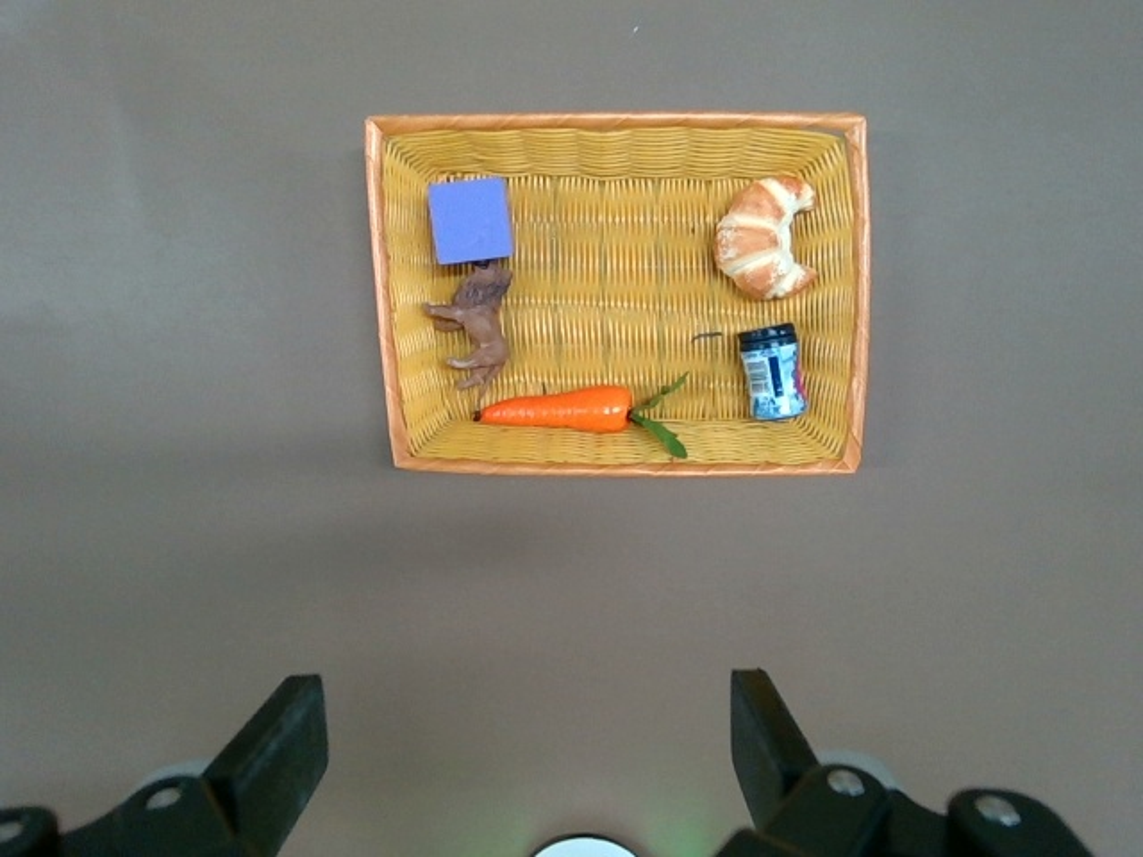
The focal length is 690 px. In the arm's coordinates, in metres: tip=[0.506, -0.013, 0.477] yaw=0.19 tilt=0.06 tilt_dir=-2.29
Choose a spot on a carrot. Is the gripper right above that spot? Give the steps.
Carrot: at (600, 409)
Where the gripper would land: (582, 422)
Offset right in the picture ≈ 0.016 m
Offset up in the picture ≈ 0.011 m
Picture right, in the arm's axes = (cos(yaw), sin(yaw)) = (cos(0.19), sin(0.19)) = (0.982, 0.189)
Picture up, in the arm's axes = (-sin(yaw), cos(yaw)) = (-0.189, 0.982)
Move = offset right × picture right + offset up × picture up = 0.016 × (0.982, 0.189) + 0.011 × (-0.189, 0.982) = (0.014, 0.014) m
Goal = tip + move = (0.506, -0.013) + (0.014, 0.014) = (0.520, 0.001) m
Length of the move = √(0.014² + 0.014²) = 0.01980 m
Lined up (within 0.02 m)? 0.01980 < 0.02, so yes
